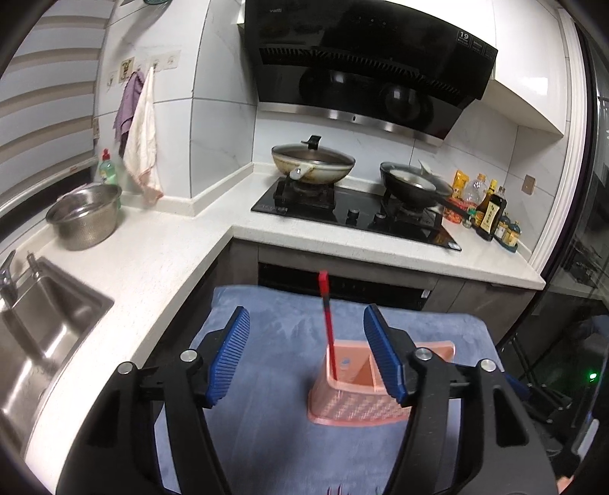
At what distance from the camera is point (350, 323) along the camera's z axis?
18.50 inches

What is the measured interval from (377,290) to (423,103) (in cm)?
78.9

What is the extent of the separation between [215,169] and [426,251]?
76.9 centimetres

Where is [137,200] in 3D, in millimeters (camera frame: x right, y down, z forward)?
(-576, -162, 647)

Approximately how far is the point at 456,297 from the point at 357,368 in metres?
0.648

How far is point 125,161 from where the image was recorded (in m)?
0.522

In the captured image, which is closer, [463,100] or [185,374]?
[185,374]

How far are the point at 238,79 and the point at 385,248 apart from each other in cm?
80.8

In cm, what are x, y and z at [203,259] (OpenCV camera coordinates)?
(-23.1, 2.7, 50.0)

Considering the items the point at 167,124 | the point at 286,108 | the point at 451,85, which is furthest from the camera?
the point at 286,108

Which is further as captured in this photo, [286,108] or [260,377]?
[286,108]

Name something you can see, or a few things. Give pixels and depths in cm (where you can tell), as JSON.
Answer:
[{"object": "glossy range hood", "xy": [364, 65], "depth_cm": 66.1}, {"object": "red chopstick", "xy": [327, 323]}]

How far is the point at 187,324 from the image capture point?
459mm

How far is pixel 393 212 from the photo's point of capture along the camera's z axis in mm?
870

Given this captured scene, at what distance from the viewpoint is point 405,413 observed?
27.6 cm

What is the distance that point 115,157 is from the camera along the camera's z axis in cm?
55.9

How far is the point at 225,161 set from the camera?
819mm

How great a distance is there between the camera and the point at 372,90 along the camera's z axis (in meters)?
0.775
